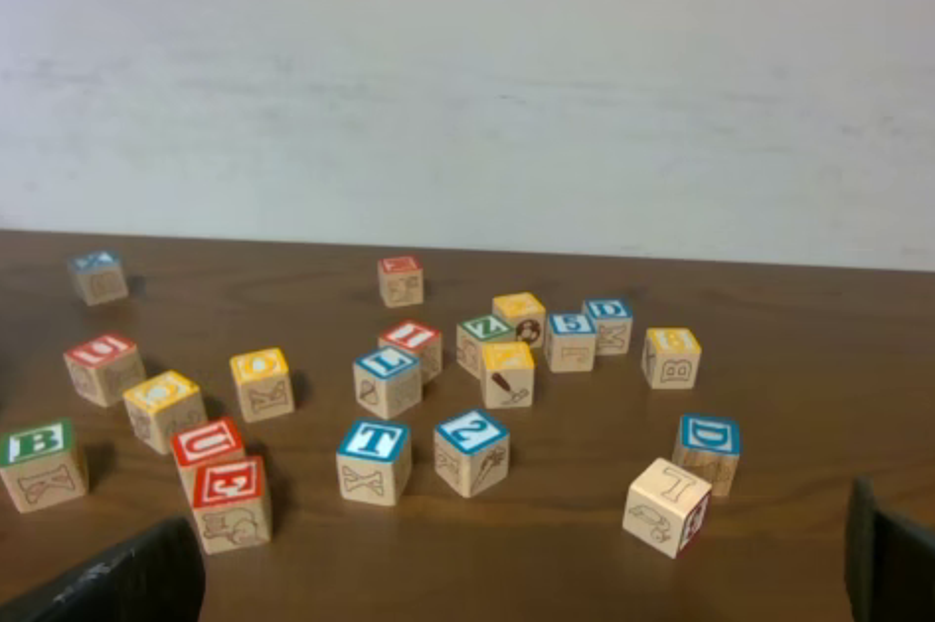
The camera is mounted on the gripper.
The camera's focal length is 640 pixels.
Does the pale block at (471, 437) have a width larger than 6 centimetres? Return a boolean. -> False
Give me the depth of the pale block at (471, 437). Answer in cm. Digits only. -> 33.3
